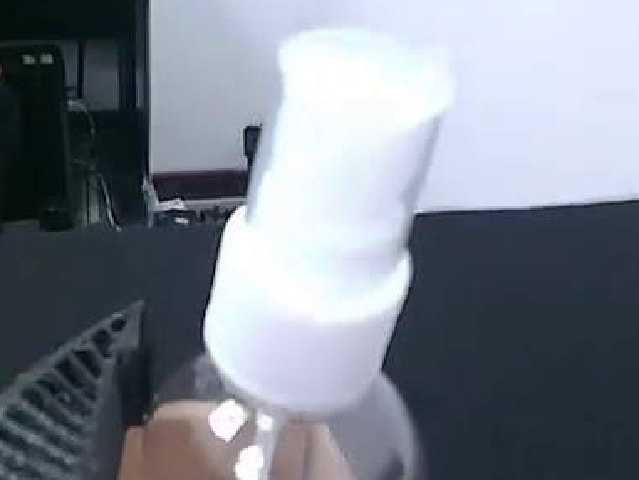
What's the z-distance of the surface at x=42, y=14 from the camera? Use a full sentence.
From the viewpoint of this photo, the surface at x=42, y=14 is 146.7 cm away.
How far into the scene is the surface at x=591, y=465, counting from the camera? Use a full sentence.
The estimated depth of the surface at x=591, y=465 from the camera is 23.5 cm.
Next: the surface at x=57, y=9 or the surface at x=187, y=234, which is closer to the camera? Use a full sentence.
Looking at the surface at x=57, y=9 and the surface at x=187, y=234, what sits nearer the lens is the surface at x=187, y=234.
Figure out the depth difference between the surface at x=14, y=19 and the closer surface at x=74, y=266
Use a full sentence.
The depth of the surface at x=14, y=19 exceeds that of the surface at x=74, y=266 by 116.9 cm.
